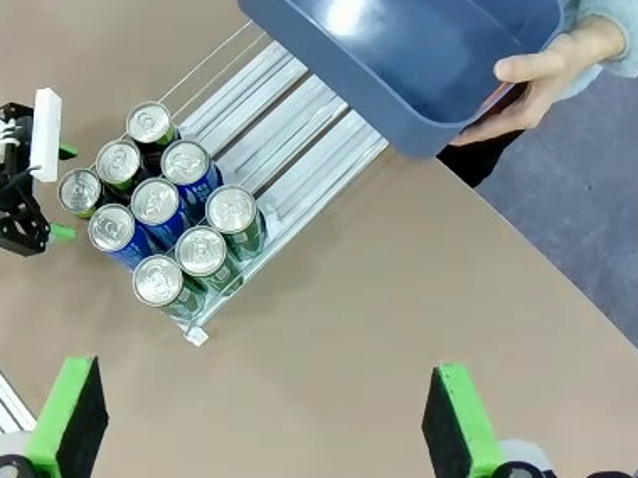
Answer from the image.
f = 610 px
**Question:** I want to know how far the bin at (391, 5) is from the camera. Measure in metres. Answer in JSON.
**Answer:** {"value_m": 0.586}

**Question:** Depth of the dispenser at (281, 118) from the viewer? Measure in metres. Answer in JSON.
**Answer:** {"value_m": 0.776}

**Question:** Could you work out the distance between the bin at (391, 5) and the dispenser at (281, 118)? Measure in metres. Answer in JSON.
**Answer:** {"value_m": 0.241}

**Question:** Please estimate how far the spot at (620, 145) lies from the spot at (613, 270). Measure in metres. Answer in JSON.
**Answer:** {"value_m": 0.404}

**Question:** Order the spot at (613, 270) and the spot at (255, 145) by distance to the camera: which is closest? Answer in JSON.
**Answer:** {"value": "spot at (255, 145)"}

**Question:** Given the spot at (620, 145) and the spot at (44, 260), return the one closer to the camera. Answer in JSON.
**Answer:** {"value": "spot at (44, 260)"}

**Question:** Let me know the depth of the spot at (332, 113). Measure in metres. Answer in JSON.
**Answer:** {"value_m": 0.777}

